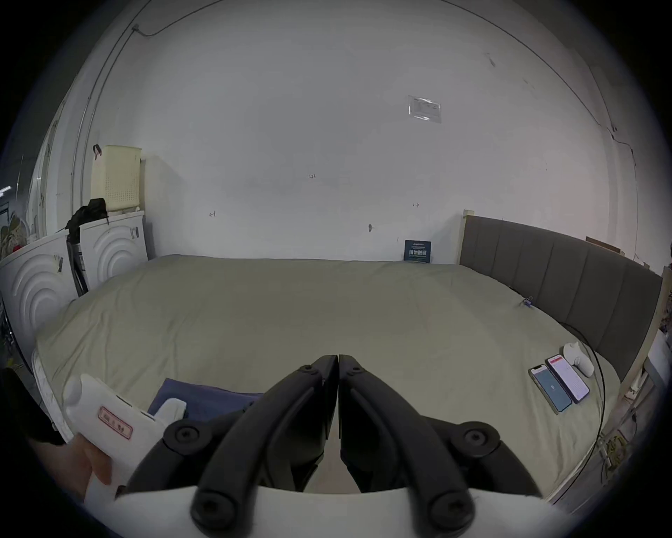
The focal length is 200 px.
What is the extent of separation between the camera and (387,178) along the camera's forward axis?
3.357 feet

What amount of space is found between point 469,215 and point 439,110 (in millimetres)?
704

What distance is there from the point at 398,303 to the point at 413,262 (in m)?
0.586

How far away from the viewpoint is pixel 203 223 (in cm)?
107.6

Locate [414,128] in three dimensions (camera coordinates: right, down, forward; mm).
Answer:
(466, -832, 925)

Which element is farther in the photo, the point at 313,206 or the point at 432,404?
the point at 313,206

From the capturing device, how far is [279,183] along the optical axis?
40.28 inches

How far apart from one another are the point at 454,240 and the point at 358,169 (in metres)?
0.748

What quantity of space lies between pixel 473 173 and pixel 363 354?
1.304m

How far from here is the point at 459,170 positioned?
0.993 m

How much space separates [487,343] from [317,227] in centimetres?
96.7

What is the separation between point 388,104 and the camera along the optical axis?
0.879 m

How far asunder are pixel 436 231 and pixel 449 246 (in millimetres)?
142

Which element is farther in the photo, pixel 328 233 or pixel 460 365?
pixel 328 233

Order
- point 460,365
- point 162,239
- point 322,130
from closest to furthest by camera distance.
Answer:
point 460,365 < point 322,130 < point 162,239

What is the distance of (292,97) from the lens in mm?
859

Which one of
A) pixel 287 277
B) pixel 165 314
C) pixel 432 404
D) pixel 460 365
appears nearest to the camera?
pixel 432 404

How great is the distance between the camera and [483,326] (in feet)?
1.432

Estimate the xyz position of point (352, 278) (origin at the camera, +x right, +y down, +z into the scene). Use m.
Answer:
(0.068, 0.038, 0.795)

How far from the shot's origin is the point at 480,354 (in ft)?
1.136

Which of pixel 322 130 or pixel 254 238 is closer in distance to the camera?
pixel 322 130

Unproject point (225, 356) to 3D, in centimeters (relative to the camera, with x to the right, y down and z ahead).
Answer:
(-22.8, 17.9, 34.4)

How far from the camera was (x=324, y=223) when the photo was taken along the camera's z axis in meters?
1.099
